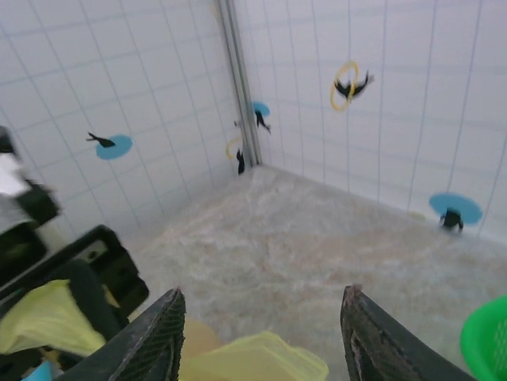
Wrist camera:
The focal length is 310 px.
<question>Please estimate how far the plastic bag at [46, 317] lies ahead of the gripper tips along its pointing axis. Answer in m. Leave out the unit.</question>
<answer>0.042</answer>
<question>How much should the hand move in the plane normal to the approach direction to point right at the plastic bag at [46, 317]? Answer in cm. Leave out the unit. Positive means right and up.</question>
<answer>(-11.1, -5.5)</answer>
